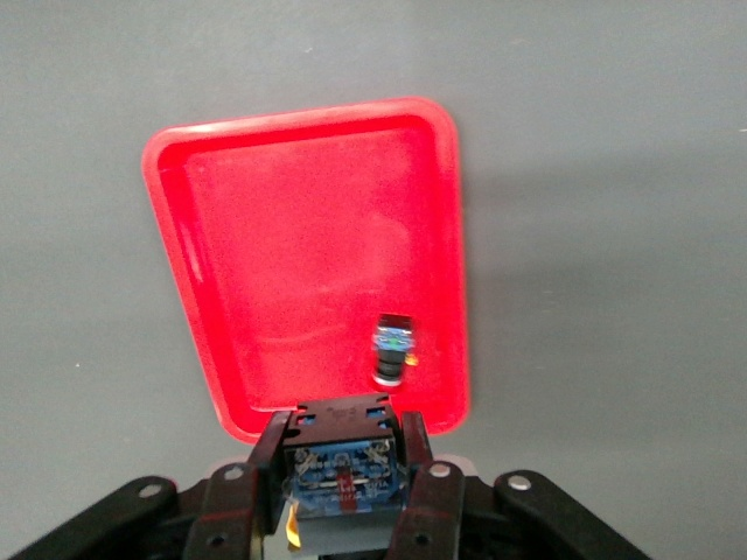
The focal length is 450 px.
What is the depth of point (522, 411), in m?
0.494
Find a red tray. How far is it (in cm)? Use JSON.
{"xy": [309, 224], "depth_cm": 42.4}
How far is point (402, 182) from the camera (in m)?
0.405
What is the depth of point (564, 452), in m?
0.513
